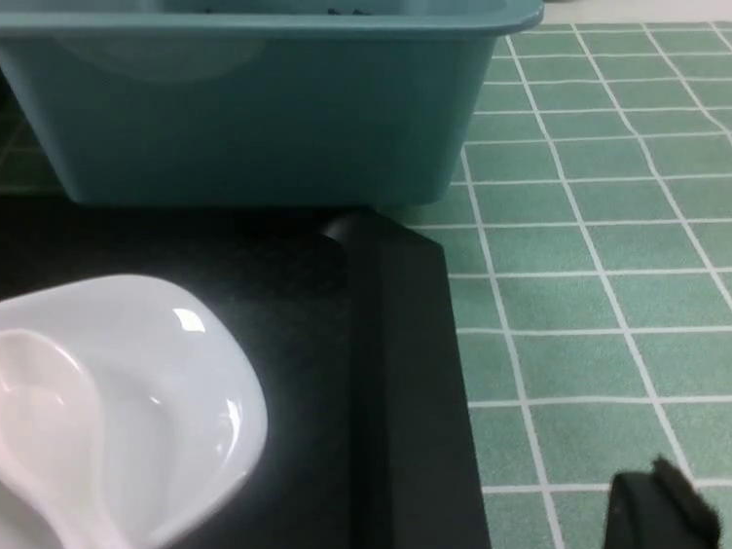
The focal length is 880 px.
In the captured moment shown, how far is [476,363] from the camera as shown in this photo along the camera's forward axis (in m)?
0.330

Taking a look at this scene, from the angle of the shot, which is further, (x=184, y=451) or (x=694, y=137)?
(x=694, y=137)

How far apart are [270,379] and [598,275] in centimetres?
14.9

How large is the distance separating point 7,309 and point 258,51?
0.126 metres

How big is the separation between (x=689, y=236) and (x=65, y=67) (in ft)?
0.890

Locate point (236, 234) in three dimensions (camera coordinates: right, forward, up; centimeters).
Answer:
(-5.7, 39.1, 1.8)

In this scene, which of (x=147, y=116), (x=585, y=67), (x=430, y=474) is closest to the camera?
(x=430, y=474)

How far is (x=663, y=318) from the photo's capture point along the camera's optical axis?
1.145 ft

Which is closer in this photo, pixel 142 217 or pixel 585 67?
pixel 142 217

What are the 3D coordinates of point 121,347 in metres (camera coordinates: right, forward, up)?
(-0.082, 0.301, -0.025)

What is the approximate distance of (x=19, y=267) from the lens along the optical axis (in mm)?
375

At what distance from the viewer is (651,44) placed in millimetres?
588

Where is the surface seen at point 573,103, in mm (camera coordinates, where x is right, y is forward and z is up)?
(121, 513, 99)

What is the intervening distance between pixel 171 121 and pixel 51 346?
105 mm

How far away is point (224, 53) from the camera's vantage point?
32.9 cm

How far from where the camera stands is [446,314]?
304 mm

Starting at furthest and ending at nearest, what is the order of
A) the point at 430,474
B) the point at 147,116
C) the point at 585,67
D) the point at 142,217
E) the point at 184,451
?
the point at 585,67
the point at 142,217
the point at 147,116
the point at 184,451
the point at 430,474

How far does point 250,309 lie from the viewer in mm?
351

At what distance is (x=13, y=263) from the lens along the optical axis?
37.6 cm

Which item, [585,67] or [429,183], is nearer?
[429,183]

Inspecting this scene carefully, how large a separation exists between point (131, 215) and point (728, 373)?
0.843 ft

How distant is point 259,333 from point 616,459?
14.0cm

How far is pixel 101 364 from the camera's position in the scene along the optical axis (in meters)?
0.300
